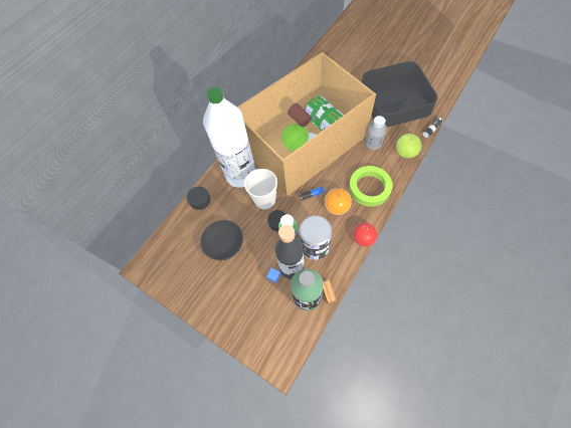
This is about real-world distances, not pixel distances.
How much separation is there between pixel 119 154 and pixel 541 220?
168.3 centimetres

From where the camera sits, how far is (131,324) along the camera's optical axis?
1.450m

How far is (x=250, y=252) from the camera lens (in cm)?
89.9

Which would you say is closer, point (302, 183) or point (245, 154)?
point (245, 154)

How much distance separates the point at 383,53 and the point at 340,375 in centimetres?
114.7

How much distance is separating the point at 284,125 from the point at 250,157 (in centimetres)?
21.3

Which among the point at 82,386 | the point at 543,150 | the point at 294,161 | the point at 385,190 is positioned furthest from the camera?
the point at 543,150

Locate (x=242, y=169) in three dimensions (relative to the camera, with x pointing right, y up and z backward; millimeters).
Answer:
(-108, 115, -907)

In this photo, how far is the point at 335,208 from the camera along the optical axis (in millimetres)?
883

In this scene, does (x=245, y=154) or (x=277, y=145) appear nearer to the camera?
(x=245, y=154)

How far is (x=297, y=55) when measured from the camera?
1659 mm

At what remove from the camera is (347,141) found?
96.2cm

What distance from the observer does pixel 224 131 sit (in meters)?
0.767

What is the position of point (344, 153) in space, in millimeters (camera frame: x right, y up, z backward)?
(168, 174, -1009)

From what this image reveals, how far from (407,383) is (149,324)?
1019mm

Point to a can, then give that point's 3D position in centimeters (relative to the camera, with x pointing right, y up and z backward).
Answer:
(316,236), at (6.9, -4.9, -78.9)

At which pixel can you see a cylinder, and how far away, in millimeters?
[299, 115], 906 millimeters

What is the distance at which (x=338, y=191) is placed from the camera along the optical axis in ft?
2.914

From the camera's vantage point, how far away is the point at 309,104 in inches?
39.47

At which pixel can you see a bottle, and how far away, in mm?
[376,133], 945 mm
